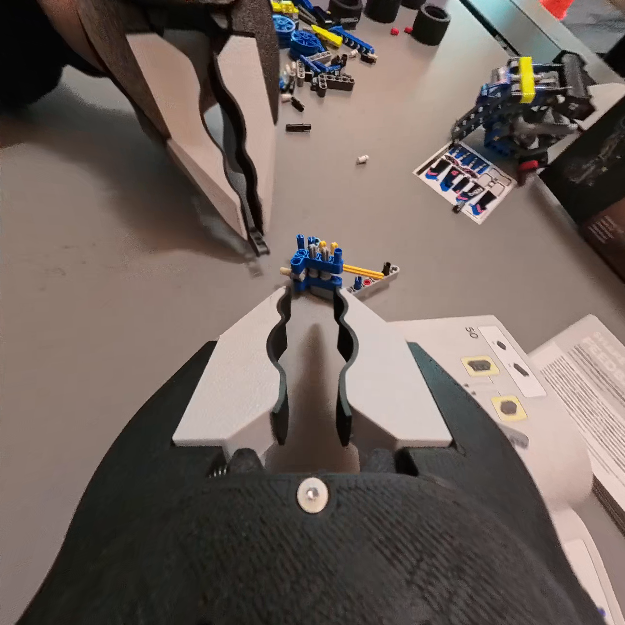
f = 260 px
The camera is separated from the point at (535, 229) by 9.7 inches.
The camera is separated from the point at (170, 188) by 8.0 inches.
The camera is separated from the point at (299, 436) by 6.0 inches.
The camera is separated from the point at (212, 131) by 9.2 inches.
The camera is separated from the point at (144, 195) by 7.8 inches.
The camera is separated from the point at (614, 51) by 20.9 inches.
